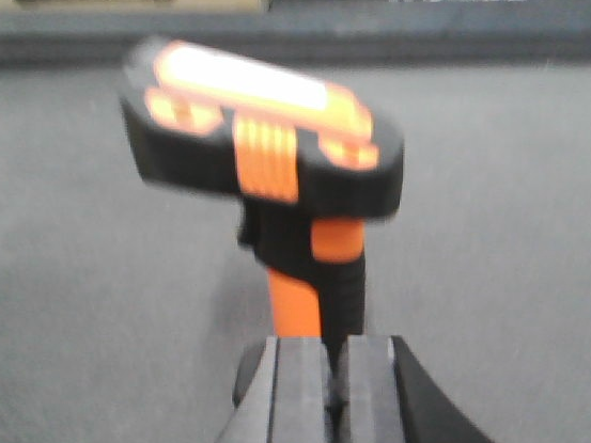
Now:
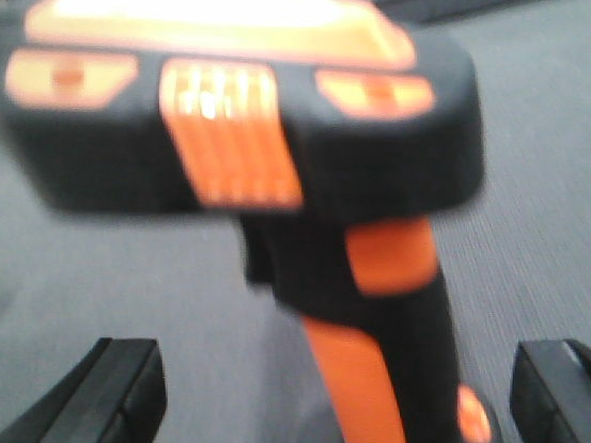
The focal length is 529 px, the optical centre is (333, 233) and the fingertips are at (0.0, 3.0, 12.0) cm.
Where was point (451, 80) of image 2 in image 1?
[390, 152]
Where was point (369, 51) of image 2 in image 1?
[347, 128]
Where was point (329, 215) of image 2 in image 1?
[311, 210]
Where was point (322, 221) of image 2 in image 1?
[305, 213]
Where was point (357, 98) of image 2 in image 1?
[338, 155]
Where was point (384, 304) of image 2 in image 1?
[325, 267]
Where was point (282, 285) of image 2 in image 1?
[265, 246]
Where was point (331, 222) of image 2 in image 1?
[309, 214]
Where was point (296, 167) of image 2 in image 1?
[298, 183]
